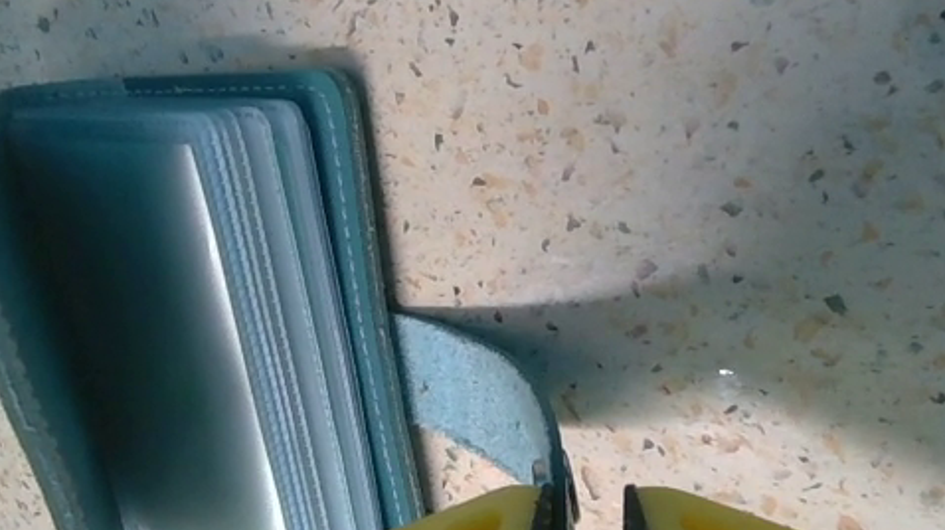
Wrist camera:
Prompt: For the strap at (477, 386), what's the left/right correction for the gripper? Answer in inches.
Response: left: 0.7

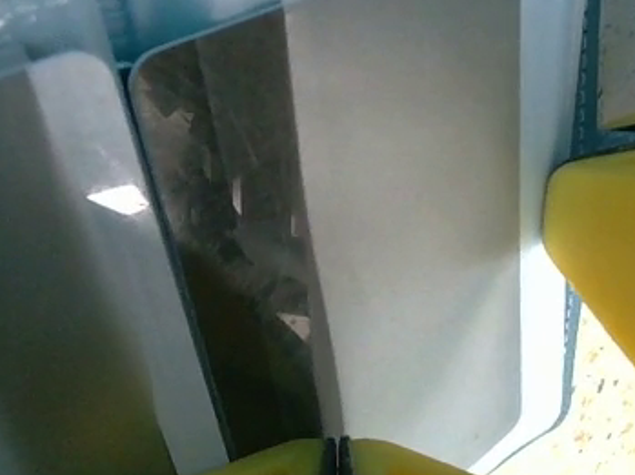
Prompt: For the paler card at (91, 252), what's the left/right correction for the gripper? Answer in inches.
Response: left: 0.9

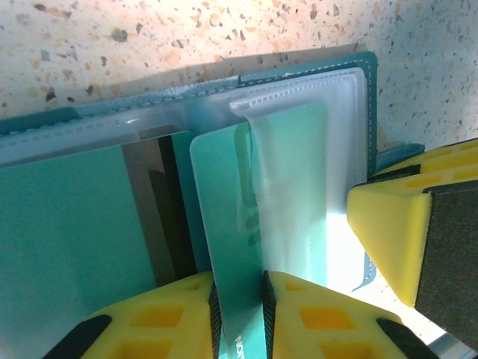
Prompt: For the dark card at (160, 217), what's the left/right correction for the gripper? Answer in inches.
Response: left: 0.9

